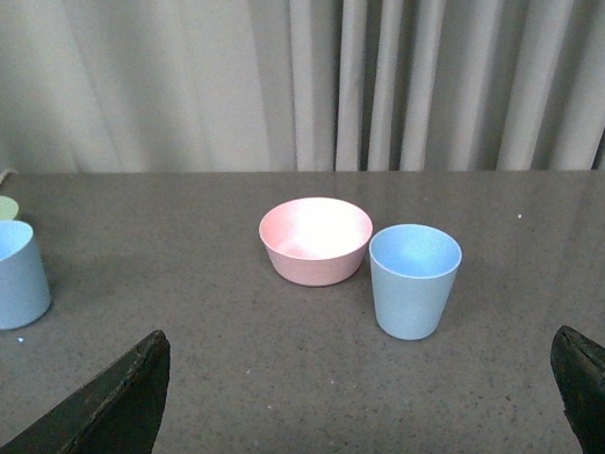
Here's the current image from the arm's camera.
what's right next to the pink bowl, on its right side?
a light blue cup is right next to it.
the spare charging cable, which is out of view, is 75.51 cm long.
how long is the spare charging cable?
the spare charging cable is 75.51 cm long.
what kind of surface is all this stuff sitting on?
it's a dark, speckled grey-brown flat surface.
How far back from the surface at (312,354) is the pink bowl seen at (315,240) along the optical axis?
~13.9 cm
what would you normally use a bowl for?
holding food
